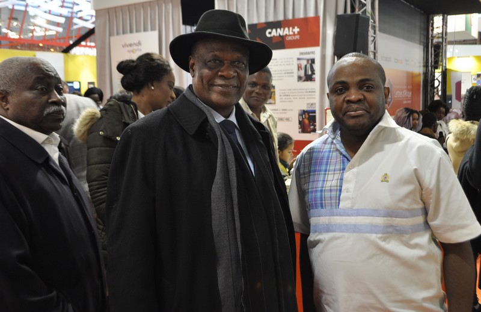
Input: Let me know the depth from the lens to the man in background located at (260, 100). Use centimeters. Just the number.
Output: 356.2
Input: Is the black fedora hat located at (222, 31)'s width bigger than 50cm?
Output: no
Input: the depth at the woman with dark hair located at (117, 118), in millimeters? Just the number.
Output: 2693
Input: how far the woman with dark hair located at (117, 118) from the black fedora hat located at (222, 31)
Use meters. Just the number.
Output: 0.737
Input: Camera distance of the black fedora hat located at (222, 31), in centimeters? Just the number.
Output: 216.2
